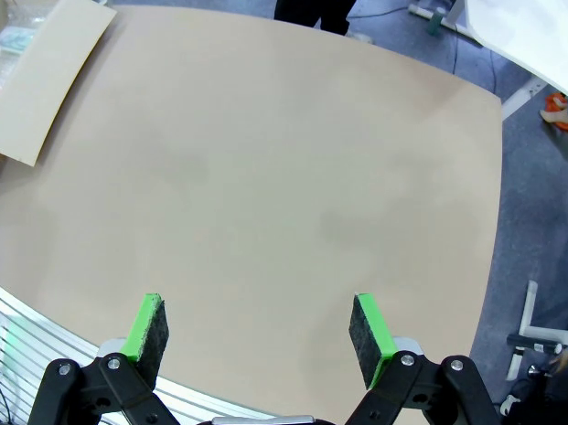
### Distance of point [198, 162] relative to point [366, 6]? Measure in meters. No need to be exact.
1.71 meters

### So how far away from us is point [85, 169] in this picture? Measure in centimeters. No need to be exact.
45 centimeters

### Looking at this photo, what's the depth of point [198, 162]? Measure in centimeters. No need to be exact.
46 centimeters

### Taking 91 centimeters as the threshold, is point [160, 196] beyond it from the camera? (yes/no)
no

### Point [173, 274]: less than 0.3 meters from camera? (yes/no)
no

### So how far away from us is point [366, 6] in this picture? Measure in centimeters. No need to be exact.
161 centimeters

